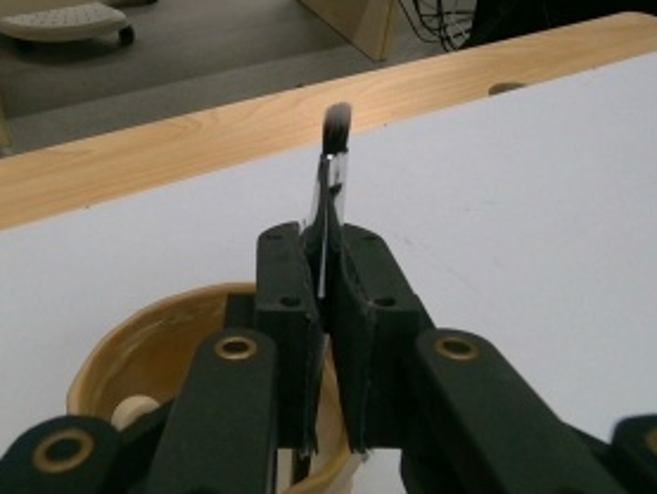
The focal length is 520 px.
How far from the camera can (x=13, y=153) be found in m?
1.217

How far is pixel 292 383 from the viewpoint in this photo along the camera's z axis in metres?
0.082

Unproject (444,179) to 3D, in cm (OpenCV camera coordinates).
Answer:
(6.9, -4.1, 32.4)

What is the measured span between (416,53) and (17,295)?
5.598 feet

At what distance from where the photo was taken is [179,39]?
5.559 feet

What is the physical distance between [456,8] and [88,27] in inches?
48.96

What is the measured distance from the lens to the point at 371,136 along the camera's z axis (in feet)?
1.143

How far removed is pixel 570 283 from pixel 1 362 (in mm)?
273

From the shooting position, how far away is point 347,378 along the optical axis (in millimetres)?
89

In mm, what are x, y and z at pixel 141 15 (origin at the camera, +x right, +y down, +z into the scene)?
(-687, -849, 1796)

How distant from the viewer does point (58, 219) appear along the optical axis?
0.268 m

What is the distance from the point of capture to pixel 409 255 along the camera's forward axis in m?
0.278

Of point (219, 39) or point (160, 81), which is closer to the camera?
point (160, 81)

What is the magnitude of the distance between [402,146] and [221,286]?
0.219m

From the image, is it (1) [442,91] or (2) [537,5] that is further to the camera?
(2) [537,5]

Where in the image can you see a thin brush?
[330, 186]

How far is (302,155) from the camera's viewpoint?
0.327 meters

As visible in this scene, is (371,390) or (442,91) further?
(442,91)
